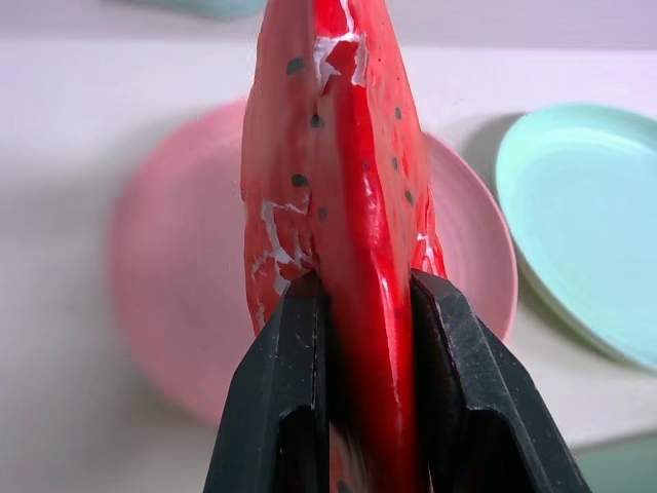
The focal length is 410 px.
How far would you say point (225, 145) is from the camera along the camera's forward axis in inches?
9.39

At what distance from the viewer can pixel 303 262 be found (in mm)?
89

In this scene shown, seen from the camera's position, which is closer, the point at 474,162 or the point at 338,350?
the point at 338,350

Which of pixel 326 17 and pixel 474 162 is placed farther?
pixel 474 162

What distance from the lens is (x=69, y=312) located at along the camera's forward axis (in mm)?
186

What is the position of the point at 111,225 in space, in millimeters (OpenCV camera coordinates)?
(-115, -12, 213)

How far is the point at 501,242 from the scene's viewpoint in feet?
0.716

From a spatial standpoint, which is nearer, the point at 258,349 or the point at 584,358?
the point at 258,349

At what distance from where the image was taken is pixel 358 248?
67 mm

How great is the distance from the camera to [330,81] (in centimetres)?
7.2

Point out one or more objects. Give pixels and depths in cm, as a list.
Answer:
- wedge (339,196): 7.0 cm
- pink plate (175,266): 19.9 cm

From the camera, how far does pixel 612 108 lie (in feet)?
0.942

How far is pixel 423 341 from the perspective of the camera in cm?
7.0

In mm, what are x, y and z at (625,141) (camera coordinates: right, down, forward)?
(216, -78, 291)

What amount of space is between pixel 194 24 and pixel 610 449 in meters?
0.378

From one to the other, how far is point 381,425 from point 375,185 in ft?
0.130

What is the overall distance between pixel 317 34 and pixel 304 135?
0.71 inches

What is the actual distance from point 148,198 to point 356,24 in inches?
6.61
